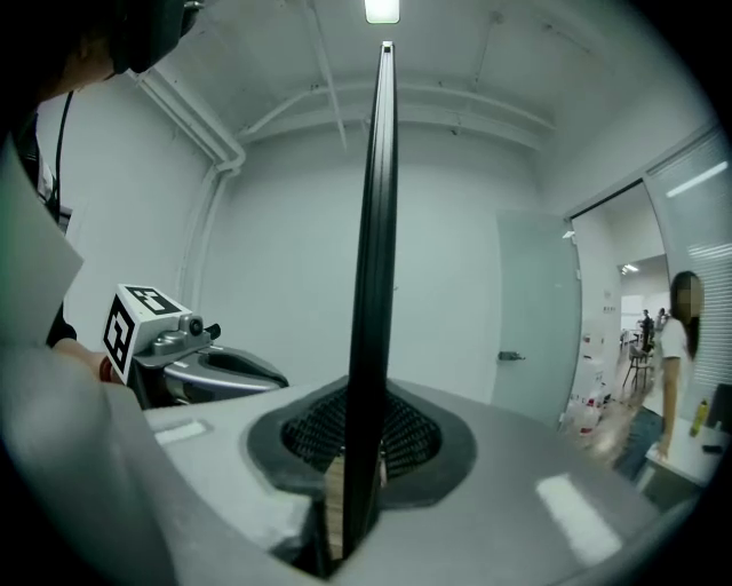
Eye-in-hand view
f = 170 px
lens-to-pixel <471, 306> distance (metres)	1.30
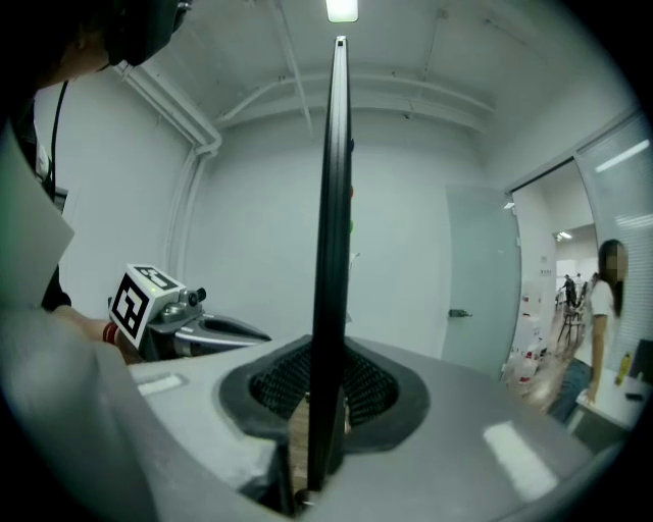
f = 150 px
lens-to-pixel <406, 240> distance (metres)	1.36
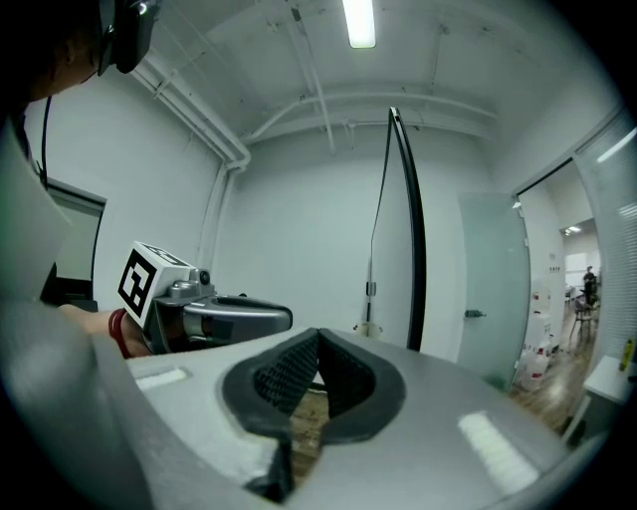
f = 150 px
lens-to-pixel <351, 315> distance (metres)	1.44
